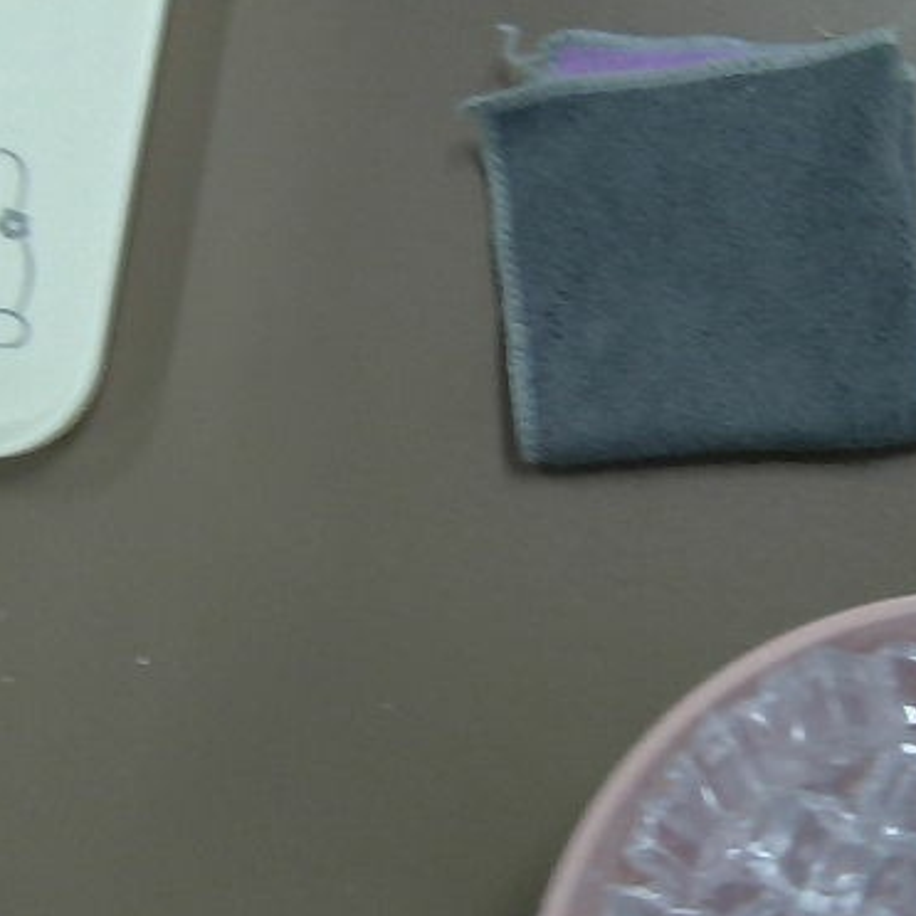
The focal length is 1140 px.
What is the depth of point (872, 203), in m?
0.333
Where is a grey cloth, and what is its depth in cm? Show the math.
Position in the image: (709, 250)
Edges: (688, 63), (716, 452)
Apparent size = √((716 - 688)² + (452 - 63)²) = 390 px
Physical size ≈ 11.9 cm
Depth = focal length · physical size / apparent size = 1140 · 11.9 / 390 = 34.8 cm
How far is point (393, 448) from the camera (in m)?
0.346
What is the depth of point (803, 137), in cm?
34.0
